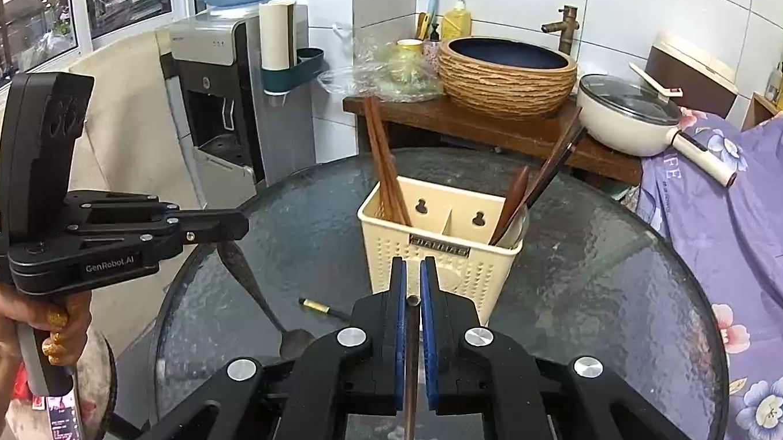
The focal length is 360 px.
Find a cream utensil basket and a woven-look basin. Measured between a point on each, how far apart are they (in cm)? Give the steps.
Cream utensil basket: at (454, 223), depth ~ 36.1 cm
Woven-look basin: at (489, 74), depth ~ 78.2 cm
Offset in the image plane ~ 31.2 cm
Depth offset = 78.2 - 36.1 = 42.1 cm
Total distance = sqrt(offset in the image plane**2 + depth offset**2) = sqrt(31.2**2 + 42.1**2) = 52.4 cm
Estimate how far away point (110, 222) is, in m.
0.161
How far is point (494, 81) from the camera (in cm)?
78.7
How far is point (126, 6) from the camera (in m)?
0.712
